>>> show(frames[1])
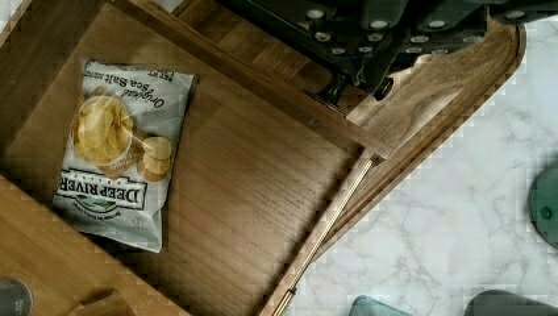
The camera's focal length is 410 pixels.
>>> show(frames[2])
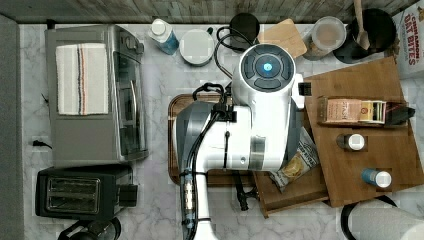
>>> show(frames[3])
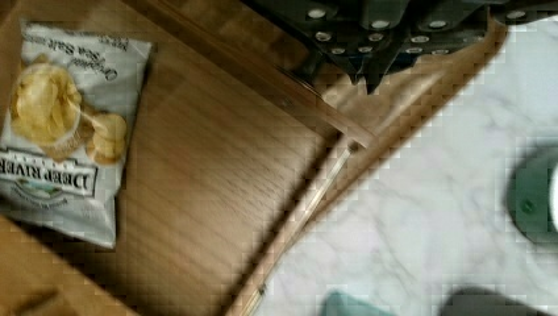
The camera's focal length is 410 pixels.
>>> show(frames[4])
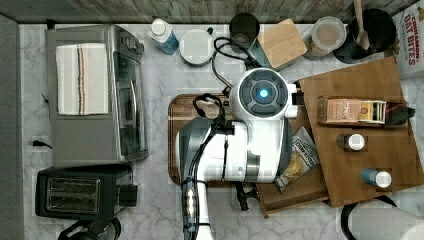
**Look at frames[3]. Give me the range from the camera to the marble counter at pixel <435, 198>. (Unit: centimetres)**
41.8 cm

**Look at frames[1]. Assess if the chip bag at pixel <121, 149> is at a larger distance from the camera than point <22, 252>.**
yep

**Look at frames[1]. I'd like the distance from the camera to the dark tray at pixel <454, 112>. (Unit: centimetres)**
43.5 cm

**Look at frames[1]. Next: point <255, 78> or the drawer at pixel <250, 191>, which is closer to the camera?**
point <255, 78>

